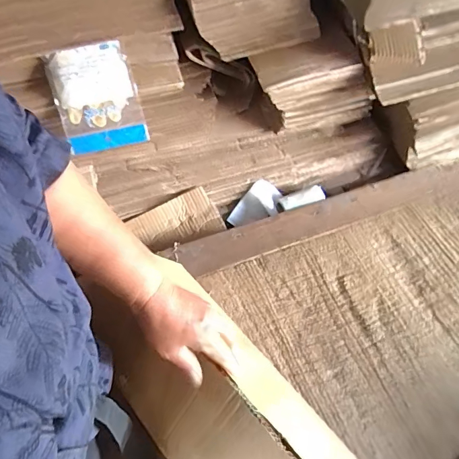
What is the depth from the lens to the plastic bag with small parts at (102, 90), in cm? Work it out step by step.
Edge pixels: (81, 46), (110, 149)
True size across the view ≈ 18.8 cm
Size in the image = sqrt((110 - 81)^2 + (149 - 46)^2) = 107 px
Focal length ≈ 390 px
Distance = focal length * true size / size in the image = 390 * 18.8 / 107 = 68.5 cm
